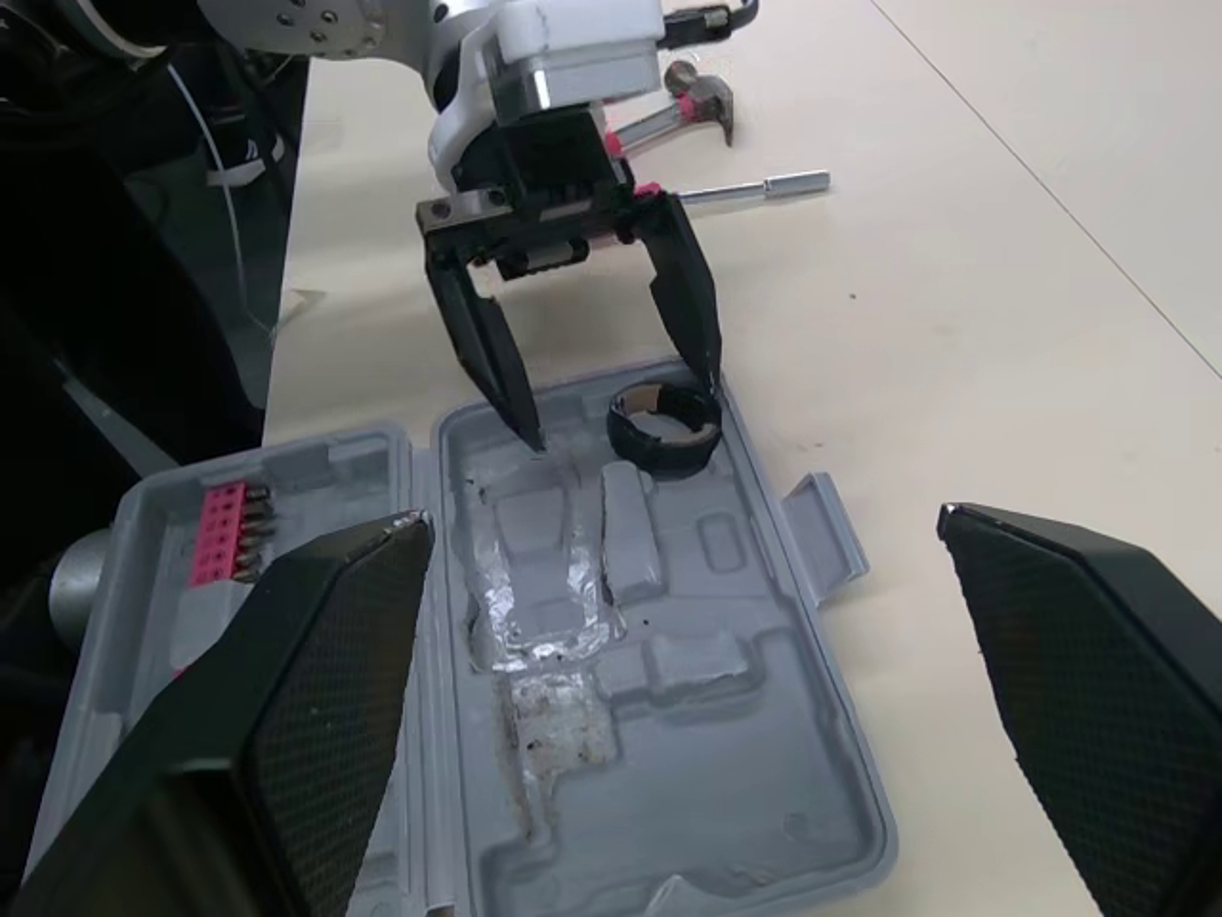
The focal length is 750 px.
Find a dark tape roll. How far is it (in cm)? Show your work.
Location: (669, 457)
Opposite edges: (607, 416), (719, 442)
Span in pixels = √((719 - 607)² + (442 - 416)²) = 115 px
Physical span ≈ 4.4 cm
Depth = focal length · physical span / span in pixels = 750 · 4.4 / 115 = 28.7 cm
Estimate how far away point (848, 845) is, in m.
0.203
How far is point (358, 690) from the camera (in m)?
0.074
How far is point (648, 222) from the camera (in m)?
0.285
